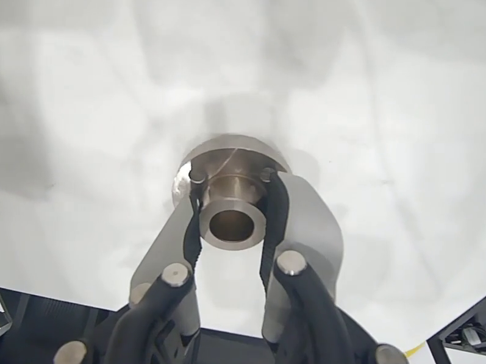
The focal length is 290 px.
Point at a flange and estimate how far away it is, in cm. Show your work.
Pixel: (232, 165)
Endpoints: (206, 241), (246, 136)
Apparent size = sqrt((246 - 206)^2 + (241 - 136)^2) = 112 px
True size ≈ 4.9 cm
Depth = focal length * true size / apparent size = 290 * 4.9 / 112 = 12.7 cm
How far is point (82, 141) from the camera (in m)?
0.131
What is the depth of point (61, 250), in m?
0.180
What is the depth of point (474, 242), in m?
0.150
